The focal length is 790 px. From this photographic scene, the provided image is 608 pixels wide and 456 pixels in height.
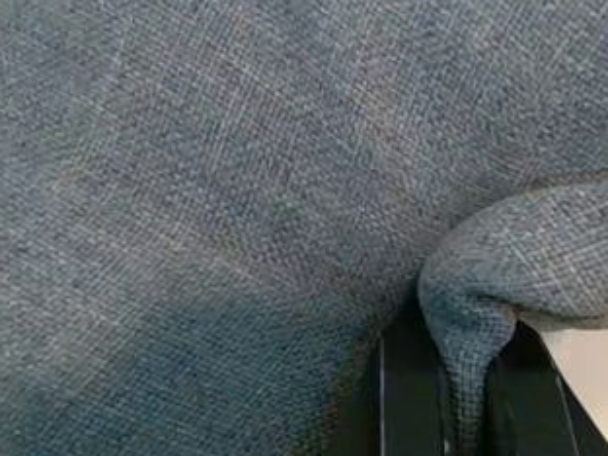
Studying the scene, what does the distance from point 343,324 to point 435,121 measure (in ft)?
0.090

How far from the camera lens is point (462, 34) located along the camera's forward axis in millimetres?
93

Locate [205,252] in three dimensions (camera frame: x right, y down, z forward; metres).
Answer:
(-0.012, 0.003, 0.102)

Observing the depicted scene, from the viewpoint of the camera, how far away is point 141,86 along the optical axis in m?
0.105

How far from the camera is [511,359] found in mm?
81

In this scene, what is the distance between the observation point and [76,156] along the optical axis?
0.105 m

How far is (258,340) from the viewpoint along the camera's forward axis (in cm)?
10.0

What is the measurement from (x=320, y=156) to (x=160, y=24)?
0.089ft

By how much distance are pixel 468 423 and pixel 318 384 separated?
0.023 meters

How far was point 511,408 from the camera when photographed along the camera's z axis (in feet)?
0.250

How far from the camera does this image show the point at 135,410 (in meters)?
0.097

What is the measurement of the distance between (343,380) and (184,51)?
46 mm

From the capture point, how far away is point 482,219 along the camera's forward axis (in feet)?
0.285

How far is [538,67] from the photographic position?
0.290 feet

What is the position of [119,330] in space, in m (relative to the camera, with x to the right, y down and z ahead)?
(-0.022, 0.012, 0.100)

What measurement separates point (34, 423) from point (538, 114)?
0.069 meters

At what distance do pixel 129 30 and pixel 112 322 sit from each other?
0.038 m

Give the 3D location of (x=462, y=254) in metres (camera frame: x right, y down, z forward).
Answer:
(0.017, 0.003, 0.084)
